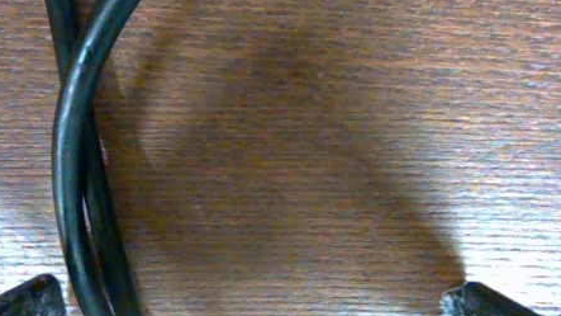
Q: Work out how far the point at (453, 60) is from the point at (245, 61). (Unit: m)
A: About 0.045 m, straight-line.
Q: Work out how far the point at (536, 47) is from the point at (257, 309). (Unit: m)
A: About 0.085 m, straight-line.
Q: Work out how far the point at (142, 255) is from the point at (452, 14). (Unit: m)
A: About 0.088 m, straight-line.
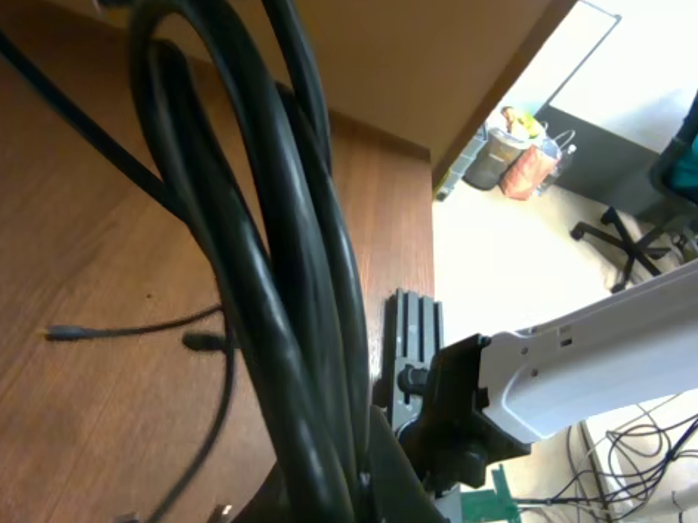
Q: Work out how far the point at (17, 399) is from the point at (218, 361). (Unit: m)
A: About 0.160 m, straight-line.
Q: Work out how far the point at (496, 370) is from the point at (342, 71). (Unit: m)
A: About 0.571 m, straight-line.
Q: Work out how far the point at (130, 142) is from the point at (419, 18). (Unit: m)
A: About 0.424 m, straight-line.
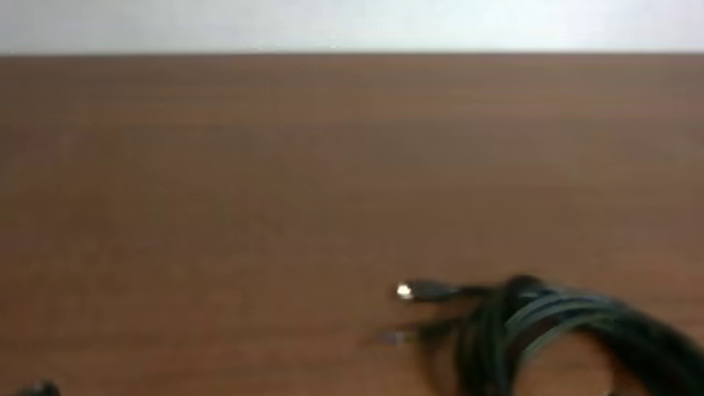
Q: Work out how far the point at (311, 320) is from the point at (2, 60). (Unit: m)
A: About 0.474 m, straight-line.
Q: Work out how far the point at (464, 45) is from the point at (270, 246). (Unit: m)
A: About 0.380 m, straight-line.
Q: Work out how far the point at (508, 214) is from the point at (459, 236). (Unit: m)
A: About 0.048 m, straight-line.
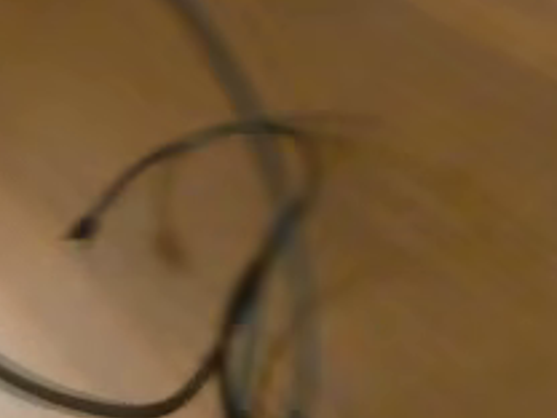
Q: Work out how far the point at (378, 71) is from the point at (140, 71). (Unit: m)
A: About 0.183 m, straight-line.
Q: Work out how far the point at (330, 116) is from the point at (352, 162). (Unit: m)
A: About 0.037 m, straight-line.
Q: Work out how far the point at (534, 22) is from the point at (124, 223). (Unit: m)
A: About 0.297 m, straight-line.
